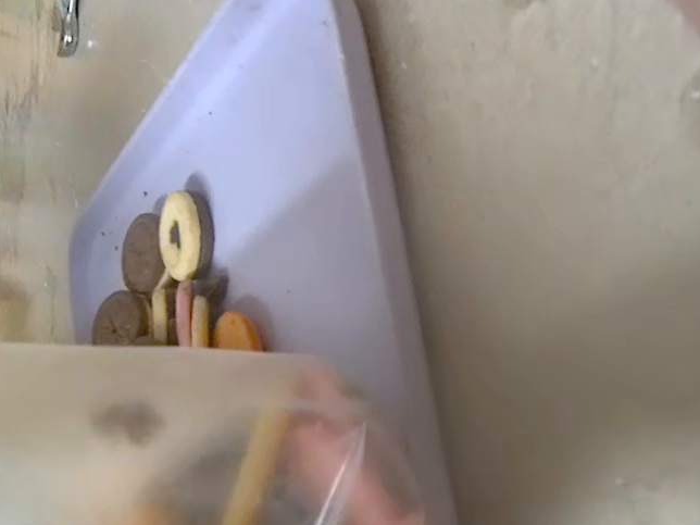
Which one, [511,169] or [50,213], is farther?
[50,213]

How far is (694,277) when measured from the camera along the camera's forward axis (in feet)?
0.385

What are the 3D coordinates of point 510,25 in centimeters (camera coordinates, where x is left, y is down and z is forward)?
(-3.3, -4.4, 15.1)

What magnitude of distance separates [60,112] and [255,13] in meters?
0.266

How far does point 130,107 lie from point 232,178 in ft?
0.382

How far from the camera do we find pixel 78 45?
1.352 ft

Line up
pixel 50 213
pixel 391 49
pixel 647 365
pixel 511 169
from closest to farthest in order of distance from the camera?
pixel 647 365 → pixel 511 169 → pixel 391 49 → pixel 50 213

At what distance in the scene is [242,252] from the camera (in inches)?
9.72

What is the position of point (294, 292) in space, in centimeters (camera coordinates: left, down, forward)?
(1.6, 0.9, 22.0)

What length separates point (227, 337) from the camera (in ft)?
0.779

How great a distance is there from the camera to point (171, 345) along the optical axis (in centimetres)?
26.7

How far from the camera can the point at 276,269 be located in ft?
0.752

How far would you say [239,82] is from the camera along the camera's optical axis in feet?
0.795

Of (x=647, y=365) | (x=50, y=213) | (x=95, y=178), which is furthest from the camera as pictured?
(x=50, y=213)

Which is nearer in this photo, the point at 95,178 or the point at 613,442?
the point at 613,442

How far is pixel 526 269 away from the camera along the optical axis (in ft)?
0.485

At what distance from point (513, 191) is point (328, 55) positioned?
0.243ft

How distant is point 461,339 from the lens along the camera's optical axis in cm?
16.4

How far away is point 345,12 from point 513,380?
0.304 feet

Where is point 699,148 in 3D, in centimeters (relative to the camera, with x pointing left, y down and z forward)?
(-5.7, -1.7, 11.7)

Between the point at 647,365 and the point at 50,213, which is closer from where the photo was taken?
the point at 647,365

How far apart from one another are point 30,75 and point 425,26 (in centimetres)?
41.7

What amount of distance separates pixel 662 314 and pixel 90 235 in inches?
12.38
